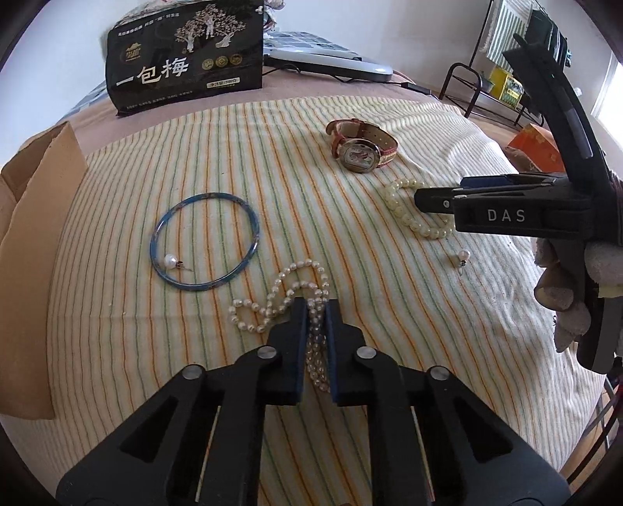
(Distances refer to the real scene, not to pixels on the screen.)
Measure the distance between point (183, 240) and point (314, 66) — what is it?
0.354 metres

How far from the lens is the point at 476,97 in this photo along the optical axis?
1.143 m

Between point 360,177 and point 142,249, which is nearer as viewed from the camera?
point 142,249

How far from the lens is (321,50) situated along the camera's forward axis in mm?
447

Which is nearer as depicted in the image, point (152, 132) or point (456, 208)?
point (456, 208)

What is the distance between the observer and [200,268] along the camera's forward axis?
0.404ft

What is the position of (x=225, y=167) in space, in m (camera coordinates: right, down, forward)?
(-0.068, -0.061, 0.172)

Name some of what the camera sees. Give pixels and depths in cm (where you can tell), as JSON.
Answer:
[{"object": "striped cloth", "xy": [273, 175], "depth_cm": 17.1}, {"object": "pearl necklace", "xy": [284, 288]}, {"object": "metal rack", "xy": [478, 93], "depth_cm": 111.2}, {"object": "blue bangle", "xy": [205, 241]}, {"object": "red-strapped watch", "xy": [360, 150], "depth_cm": 17.5}, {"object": "cardboard box", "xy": [31, 234]}]

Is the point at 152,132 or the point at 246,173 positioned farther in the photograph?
the point at 152,132

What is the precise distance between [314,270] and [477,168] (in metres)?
0.243

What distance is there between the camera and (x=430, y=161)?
8.38 inches

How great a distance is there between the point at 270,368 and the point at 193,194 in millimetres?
133

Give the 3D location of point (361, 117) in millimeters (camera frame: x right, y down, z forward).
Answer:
(57, -147, 245)

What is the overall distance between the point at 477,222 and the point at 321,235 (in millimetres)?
92

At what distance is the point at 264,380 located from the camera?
0.219 feet

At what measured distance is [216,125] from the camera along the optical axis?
8.13 inches

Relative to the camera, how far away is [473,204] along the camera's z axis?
106 mm

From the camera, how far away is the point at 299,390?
0.065m
